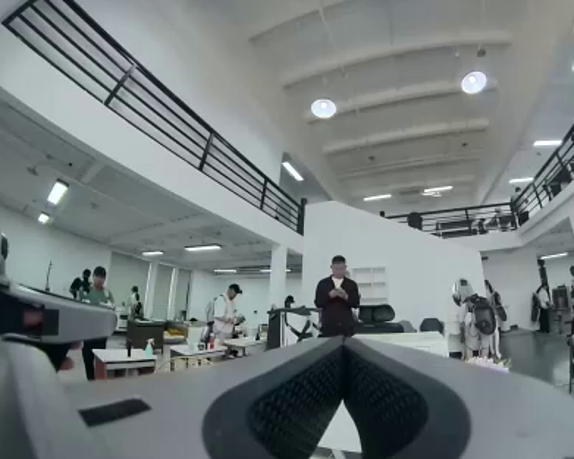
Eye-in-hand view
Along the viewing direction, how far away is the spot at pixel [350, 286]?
I'd say 261.8 centimeters.
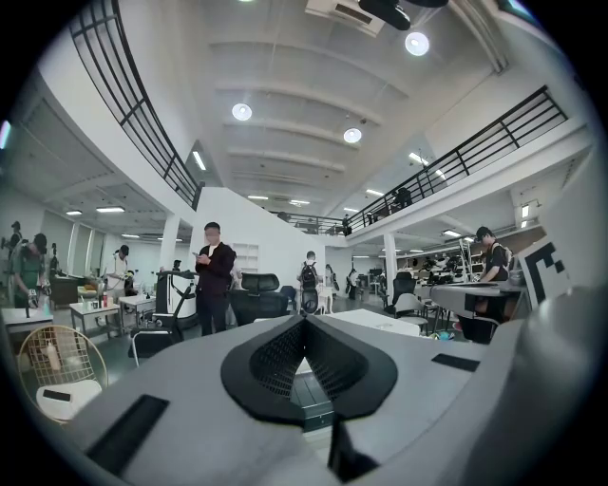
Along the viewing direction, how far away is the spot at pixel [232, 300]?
I'd say 117.9 centimeters.
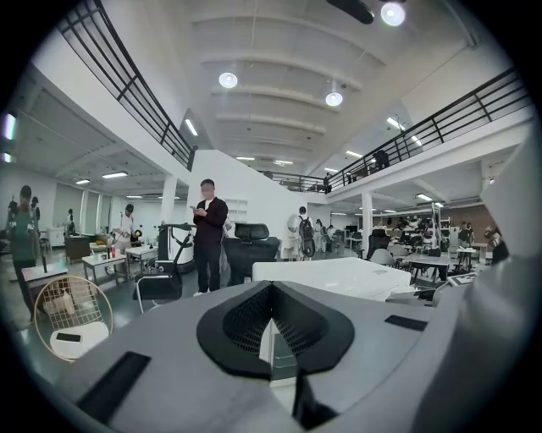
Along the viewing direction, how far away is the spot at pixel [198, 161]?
I'd say 389.6 centimeters.
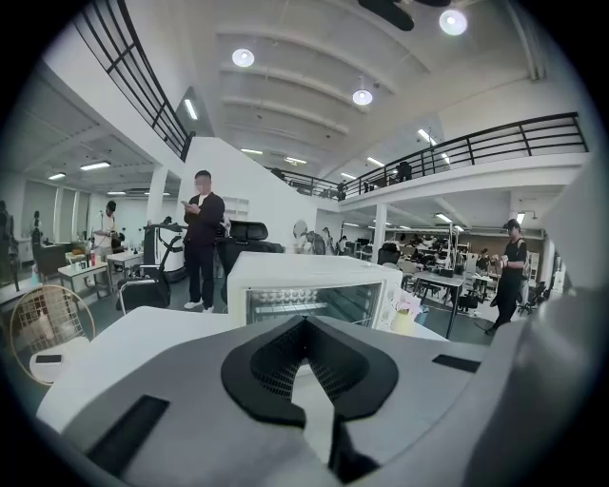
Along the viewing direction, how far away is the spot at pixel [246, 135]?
I'd say 595.6 centimeters.
